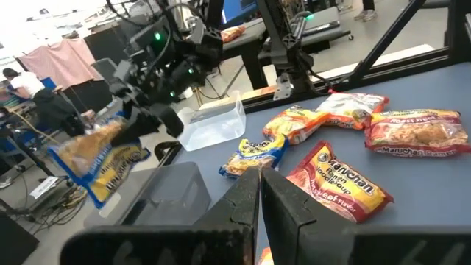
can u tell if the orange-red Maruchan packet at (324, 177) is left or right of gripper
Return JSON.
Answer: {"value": "right"}
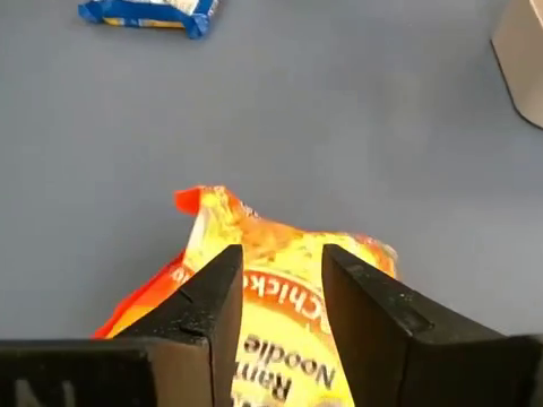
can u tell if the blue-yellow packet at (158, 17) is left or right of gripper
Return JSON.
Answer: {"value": "left"}
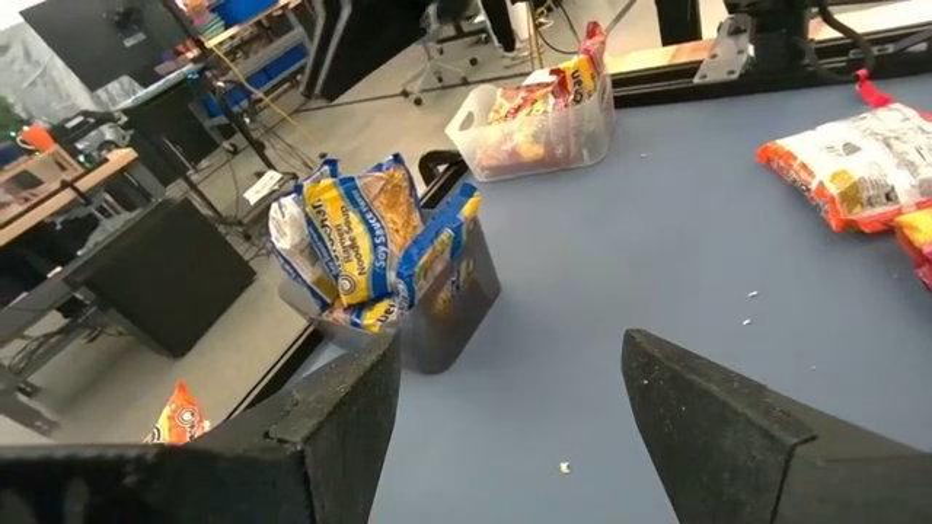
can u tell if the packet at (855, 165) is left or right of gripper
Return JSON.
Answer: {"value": "right"}
